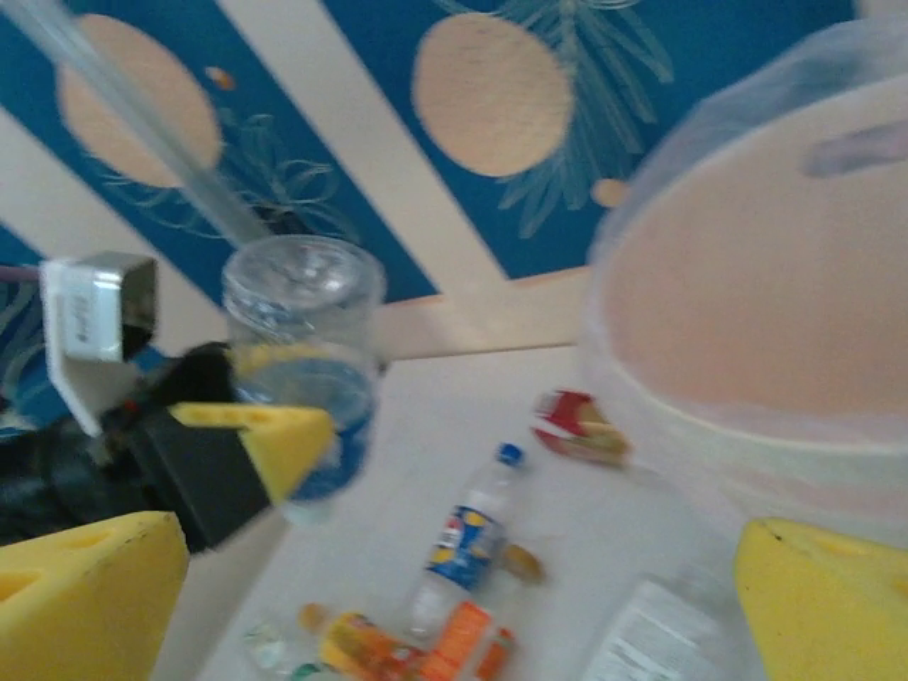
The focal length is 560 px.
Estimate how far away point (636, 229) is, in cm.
36.7
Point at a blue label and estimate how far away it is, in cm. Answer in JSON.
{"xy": [471, 538], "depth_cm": 58.5}
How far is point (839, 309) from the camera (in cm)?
41.8
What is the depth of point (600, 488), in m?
0.598
